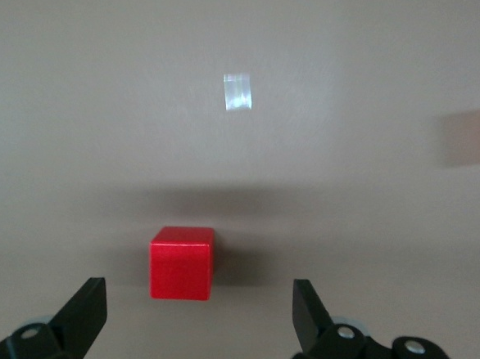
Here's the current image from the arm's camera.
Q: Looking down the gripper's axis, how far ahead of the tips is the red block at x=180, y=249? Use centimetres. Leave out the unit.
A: 9.3
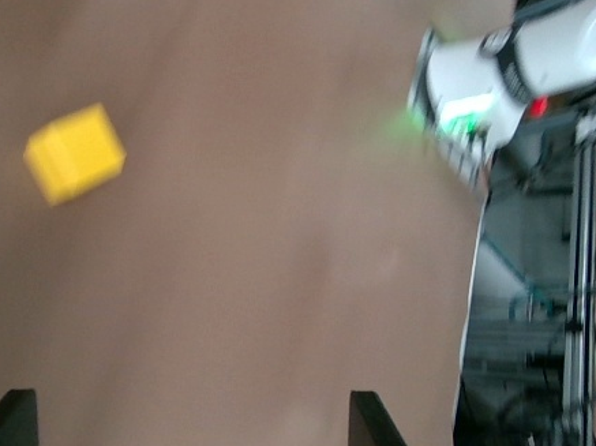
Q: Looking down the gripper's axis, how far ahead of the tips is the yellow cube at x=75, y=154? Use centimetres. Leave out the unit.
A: 27.0
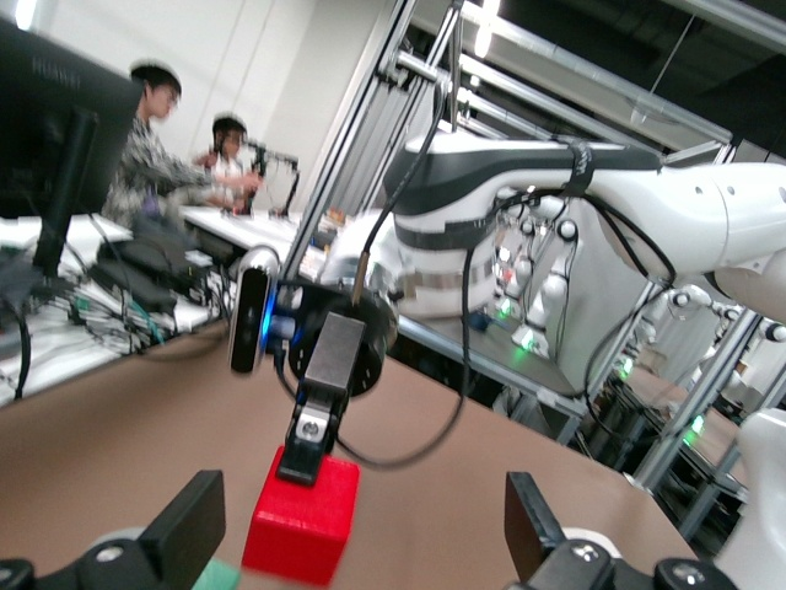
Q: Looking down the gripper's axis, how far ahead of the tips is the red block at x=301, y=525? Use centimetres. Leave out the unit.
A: 2.0
